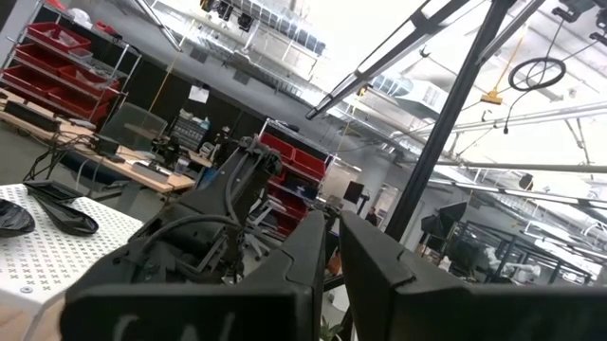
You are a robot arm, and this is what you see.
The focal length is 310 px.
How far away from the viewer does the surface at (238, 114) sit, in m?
4.415 m
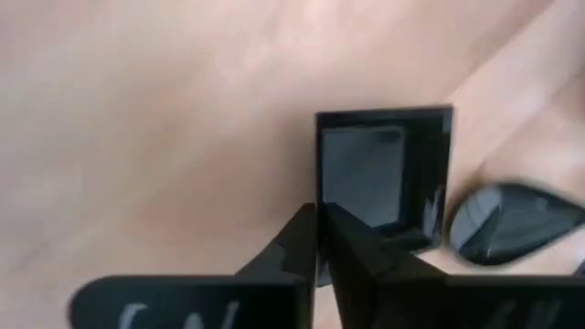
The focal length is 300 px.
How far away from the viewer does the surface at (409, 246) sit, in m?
0.128 m
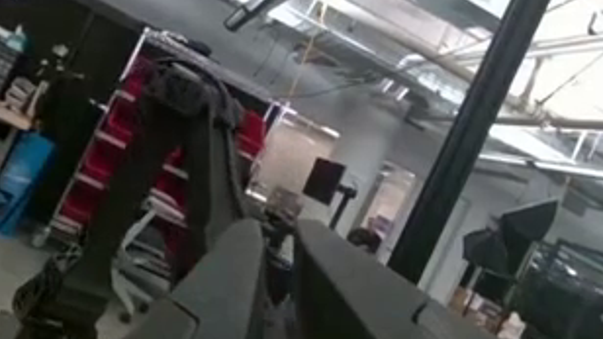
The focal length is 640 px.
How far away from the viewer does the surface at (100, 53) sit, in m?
4.120 m
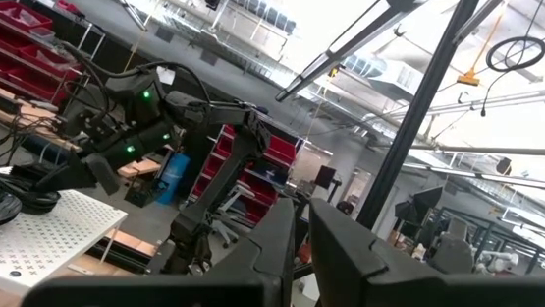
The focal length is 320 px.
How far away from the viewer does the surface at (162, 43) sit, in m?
4.313 m
